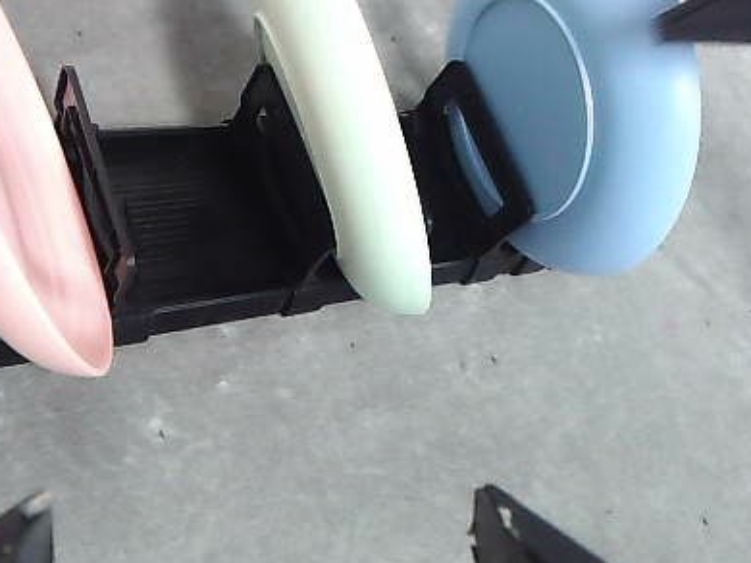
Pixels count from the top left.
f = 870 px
Lining my fingers up with the blue plate @ <594, 103> takes a sideways move of 6 inches to the right.
In the gripper's forward direction, the gap from the tips to the blue plate @ <594, 103> measures 12 inches.
The black rack @ <208, 220> is located 15 inches from the end effector's fingertips.
The straight-line distance between the gripper tips and the pink plate @ <29, 220> is 12 inches.
